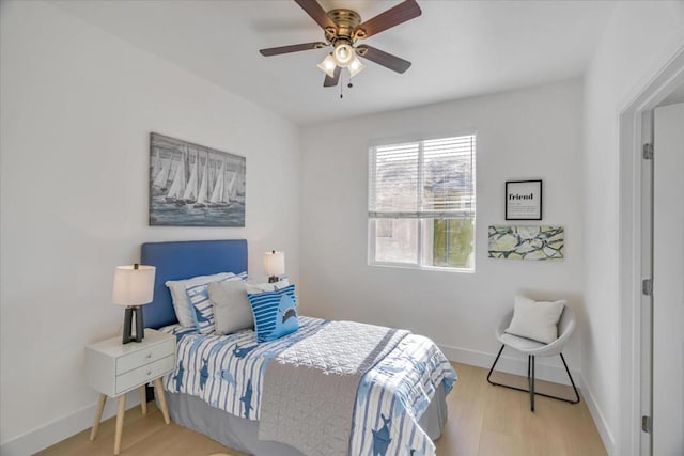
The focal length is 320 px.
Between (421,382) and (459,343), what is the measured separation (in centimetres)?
163

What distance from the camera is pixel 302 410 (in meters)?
1.76

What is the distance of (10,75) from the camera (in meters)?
1.85

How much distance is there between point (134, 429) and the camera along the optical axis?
2.21m

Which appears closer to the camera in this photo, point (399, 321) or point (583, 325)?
point (583, 325)

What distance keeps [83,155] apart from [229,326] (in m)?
1.54

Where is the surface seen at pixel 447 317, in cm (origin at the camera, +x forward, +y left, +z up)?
(338, -111, -95)

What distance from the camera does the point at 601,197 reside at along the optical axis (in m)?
2.23

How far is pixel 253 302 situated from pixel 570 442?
2329 mm

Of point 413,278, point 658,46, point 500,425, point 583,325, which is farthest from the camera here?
point 413,278

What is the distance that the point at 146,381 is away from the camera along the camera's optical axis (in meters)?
2.10

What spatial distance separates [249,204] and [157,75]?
1419mm

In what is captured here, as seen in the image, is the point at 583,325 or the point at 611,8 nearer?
the point at 611,8

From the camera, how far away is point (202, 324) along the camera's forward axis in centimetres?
245

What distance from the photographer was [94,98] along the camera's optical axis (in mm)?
2234

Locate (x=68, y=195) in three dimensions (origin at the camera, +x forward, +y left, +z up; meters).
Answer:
(2.11, 1.79, 0.21)

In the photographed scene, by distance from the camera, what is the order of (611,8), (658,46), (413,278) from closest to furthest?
(658,46), (611,8), (413,278)

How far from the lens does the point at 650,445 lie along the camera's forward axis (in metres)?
1.78

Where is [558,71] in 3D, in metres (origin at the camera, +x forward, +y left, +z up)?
(2.71, -1.83, 1.33)

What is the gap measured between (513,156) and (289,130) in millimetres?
2588

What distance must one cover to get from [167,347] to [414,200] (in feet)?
8.88

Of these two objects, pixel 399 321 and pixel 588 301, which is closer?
pixel 588 301

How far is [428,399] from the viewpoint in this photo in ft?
6.11
